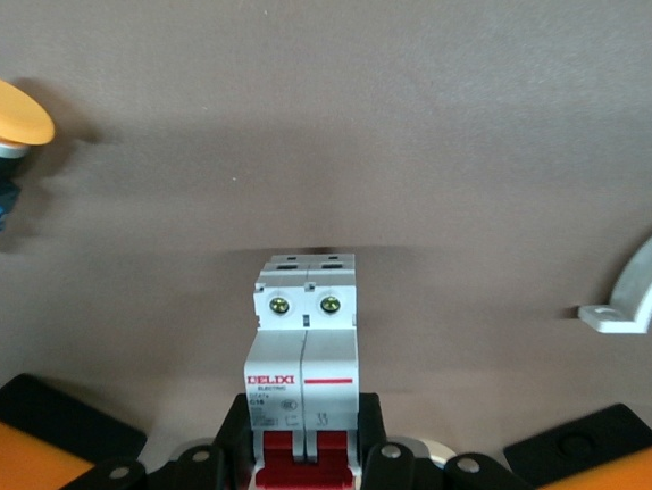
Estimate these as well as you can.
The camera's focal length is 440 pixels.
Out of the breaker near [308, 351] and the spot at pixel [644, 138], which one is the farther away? spot at pixel [644, 138]
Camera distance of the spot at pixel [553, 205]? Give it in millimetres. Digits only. 201
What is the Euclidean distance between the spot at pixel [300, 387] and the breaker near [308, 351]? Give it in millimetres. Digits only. 11
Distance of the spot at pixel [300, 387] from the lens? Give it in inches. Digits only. 5.4
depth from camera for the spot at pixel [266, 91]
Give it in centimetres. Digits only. 19.1
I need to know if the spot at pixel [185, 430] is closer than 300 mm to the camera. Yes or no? Yes
